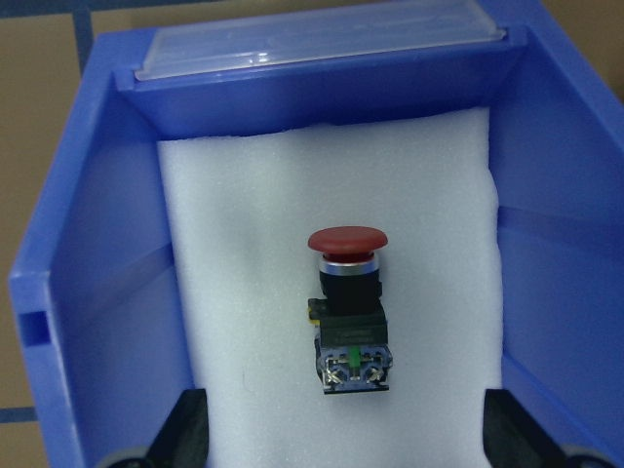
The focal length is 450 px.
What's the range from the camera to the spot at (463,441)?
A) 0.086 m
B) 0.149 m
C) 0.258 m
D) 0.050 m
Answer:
C
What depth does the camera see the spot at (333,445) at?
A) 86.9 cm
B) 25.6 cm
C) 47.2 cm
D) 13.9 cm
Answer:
B
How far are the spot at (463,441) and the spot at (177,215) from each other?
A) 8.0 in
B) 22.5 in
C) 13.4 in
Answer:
A
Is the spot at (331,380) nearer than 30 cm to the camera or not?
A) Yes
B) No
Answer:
A
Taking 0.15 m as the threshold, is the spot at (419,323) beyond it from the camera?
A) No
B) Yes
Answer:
B
